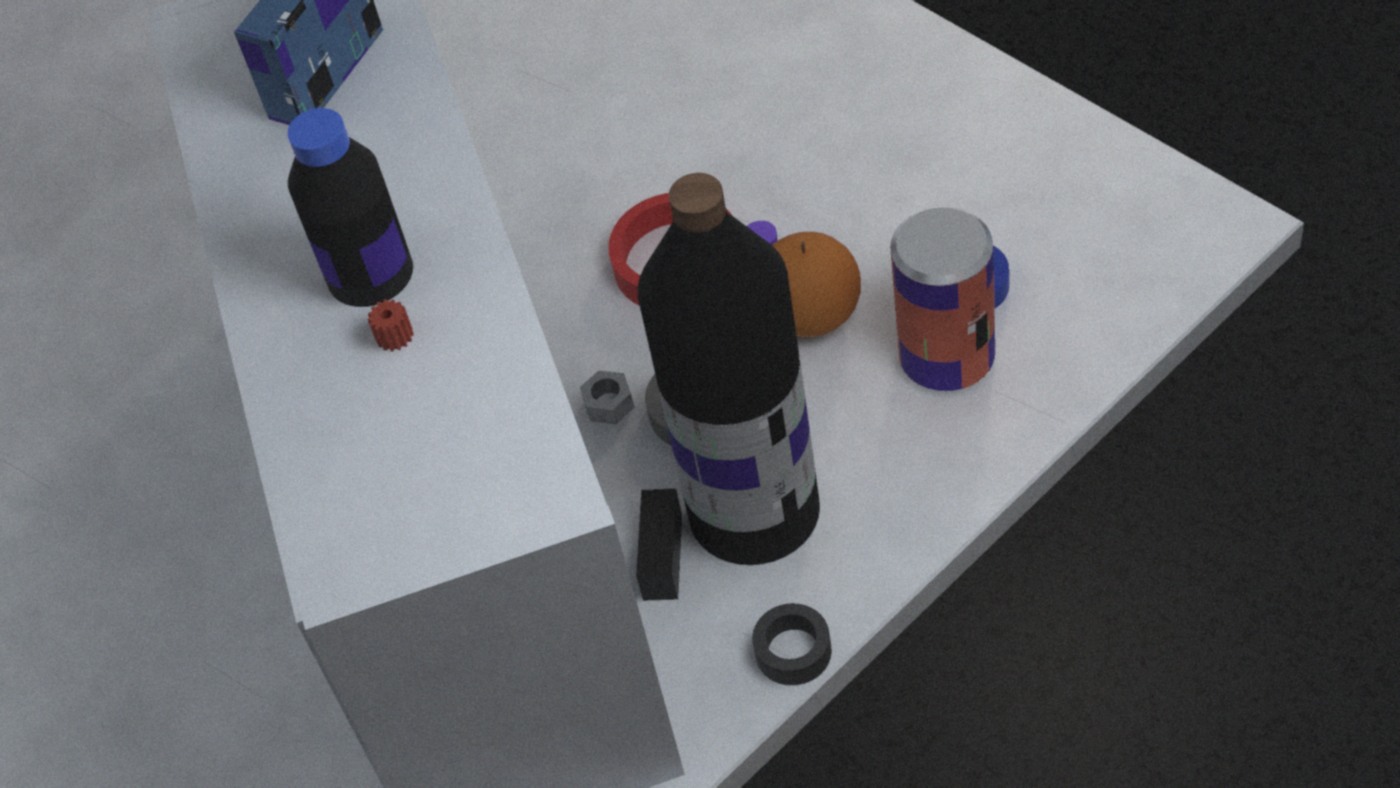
Let me know the depth of the block @ (659,544). Give it in centimeters.
Answer:
137 cm
depth of the bottle @ (346,211)
Give it in centimeters.
Answer:
113 cm
Estimate how far the block @ (659,544) lies from the nut @ (603,387) in the physical scene. Give it in centimeters.
Answer:
16 cm
The nut @ (603,387) and the point at (644,658): which one is nearer to the camera?
Answer:
the point at (644,658)
How much deeper does the point at (661,619) sit in the image than the point at (414,759) (centimeters)?
Answer:
18 cm
